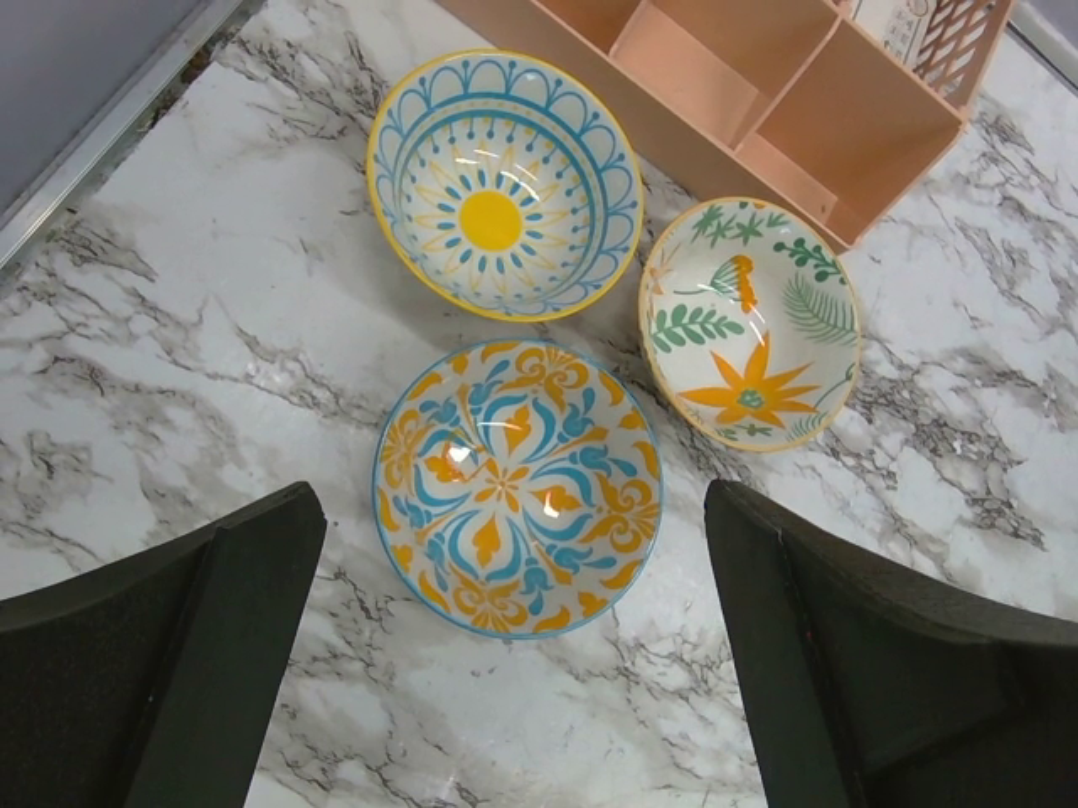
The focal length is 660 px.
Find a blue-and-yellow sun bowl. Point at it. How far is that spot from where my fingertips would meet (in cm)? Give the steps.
Where the fingertips would meet: at (513, 495), depth ≈ 14.9 cm
Blue-and-yellow sun bowl: at (507, 189), depth ≈ 32.6 cm
Ahead = object depth - fingertip depth = 32.6 - 14.9 = 17.7 cm
Right of the fingertips ≈ -1.1 cm
Down from the fingertips ≈ -12.9 cm
Distance = √(ahead² + right² + down²) = √(17.7² + (-1.1)² + (-12.9)²) = 21.9 cm
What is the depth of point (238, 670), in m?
0.108
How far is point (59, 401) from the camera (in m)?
0.269
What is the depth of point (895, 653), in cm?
7.1
